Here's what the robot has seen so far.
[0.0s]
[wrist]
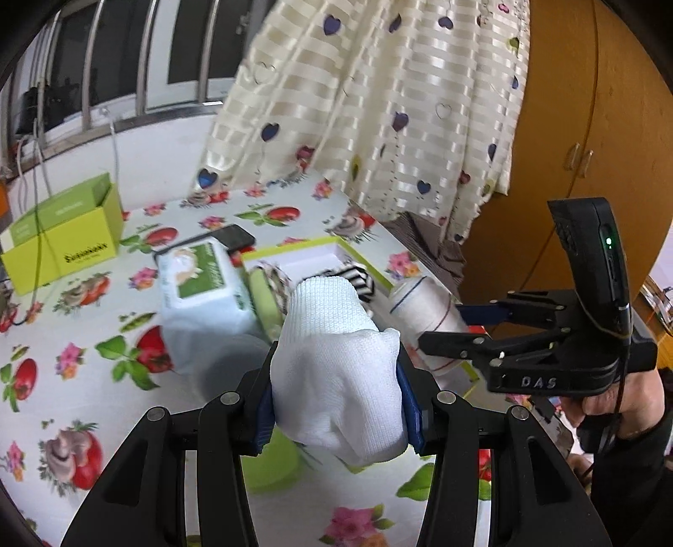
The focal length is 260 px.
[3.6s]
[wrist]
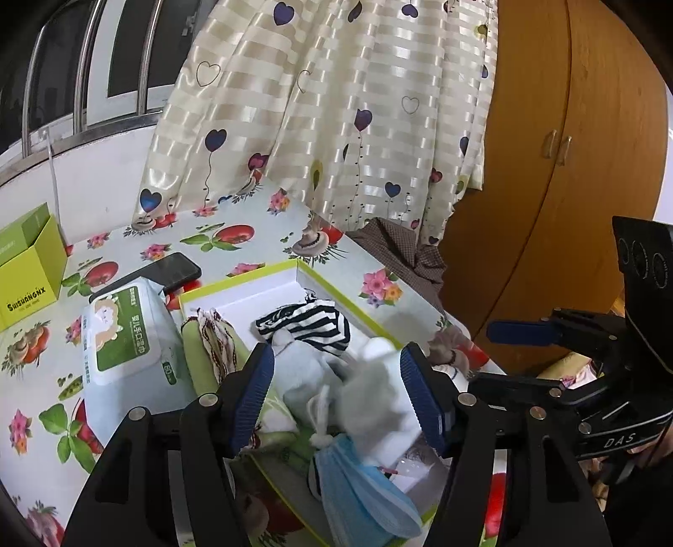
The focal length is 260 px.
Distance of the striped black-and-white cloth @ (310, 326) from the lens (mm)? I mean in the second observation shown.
198
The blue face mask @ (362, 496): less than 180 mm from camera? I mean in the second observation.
Yes.
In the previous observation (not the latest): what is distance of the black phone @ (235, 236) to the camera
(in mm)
397
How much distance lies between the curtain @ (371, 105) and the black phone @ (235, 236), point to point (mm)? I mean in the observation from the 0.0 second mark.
458
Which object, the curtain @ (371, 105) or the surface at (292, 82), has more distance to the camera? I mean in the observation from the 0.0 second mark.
curtain @ (371, 105)
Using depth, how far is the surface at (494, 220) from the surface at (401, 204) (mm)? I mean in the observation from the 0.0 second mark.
379
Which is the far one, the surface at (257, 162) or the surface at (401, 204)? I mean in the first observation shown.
surface at (401, 204)
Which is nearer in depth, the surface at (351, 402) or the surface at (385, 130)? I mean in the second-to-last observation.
surface at (351, 402)
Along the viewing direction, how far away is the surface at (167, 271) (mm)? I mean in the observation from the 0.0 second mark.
229
